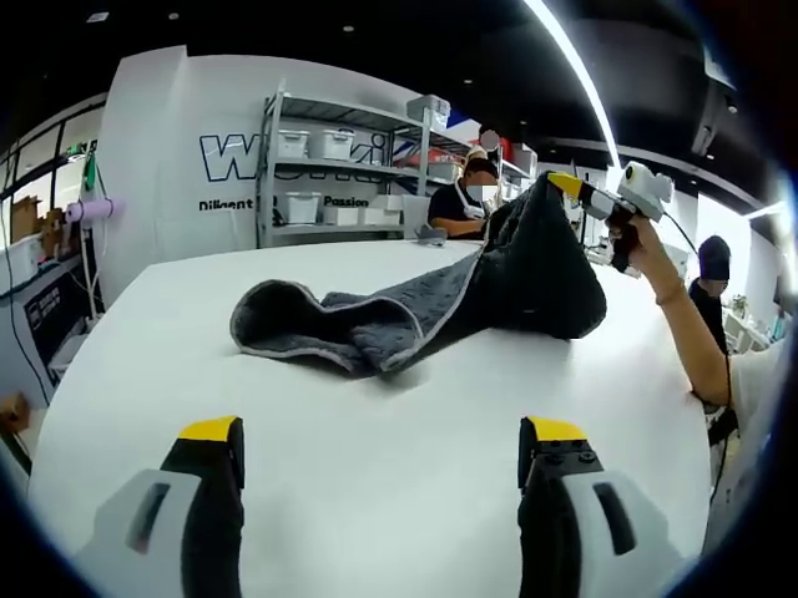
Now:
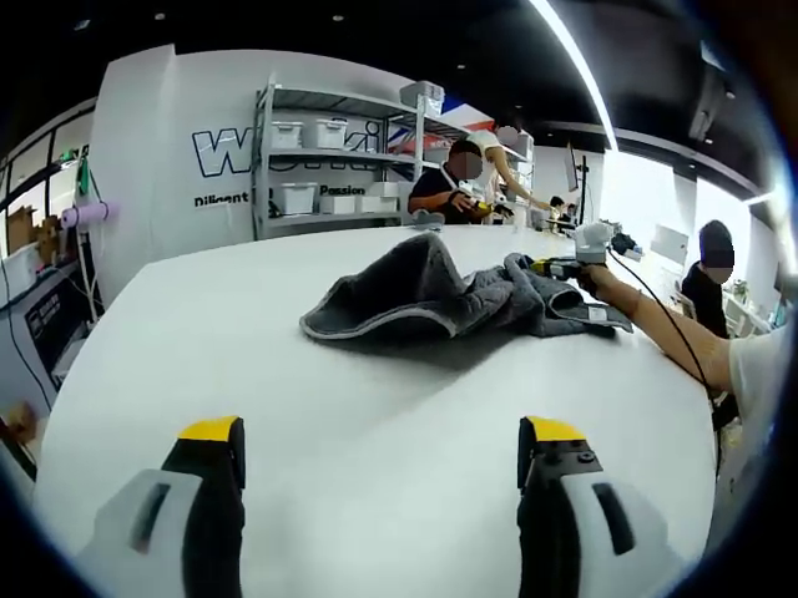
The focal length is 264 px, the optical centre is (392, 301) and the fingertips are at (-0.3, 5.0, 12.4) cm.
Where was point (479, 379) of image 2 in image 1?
[474, 382]
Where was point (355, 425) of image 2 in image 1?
[351, 430]
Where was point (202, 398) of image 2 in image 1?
[201, 401]
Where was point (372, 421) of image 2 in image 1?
[367, 426]
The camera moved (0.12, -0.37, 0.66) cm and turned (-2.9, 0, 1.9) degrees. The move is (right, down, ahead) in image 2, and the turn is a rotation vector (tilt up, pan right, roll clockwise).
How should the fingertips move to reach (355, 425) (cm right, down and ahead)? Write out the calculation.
Same point in image 1: (351, 430)
Lens distortion: too large to triangulate
Estimated depth ≈ 18.1 cm
Right of the camera ≈ -2.8 cm
Down from the camera ≈ 9.3 cm
From the fingertips = (right, down, depth) - fingertips = (-2.8, 9.3, 18.1) - (-0.3, 5.0, 12.4) = (-2.5, 4.3, 5.7) cm
Would the fingertips close on that exact spot? no
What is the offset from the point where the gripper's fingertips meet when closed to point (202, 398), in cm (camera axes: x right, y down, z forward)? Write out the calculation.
Same point in image 1: (201, 401)
Lens distortion: too large to triangulate
Estimated depth ≈ 17.9 cm
Right of the camera ≈ -17.0 cm
Down from the camera ≈ 8.7 cm
From the fingertips = (right, down, depth) - fingertips = (-17.0, 8.7, 17.9) - (-0.3, 5.0, 12.4) = (-16.7, 3.7, 5.5) cm
Would the fingertips close on that exact spot? no
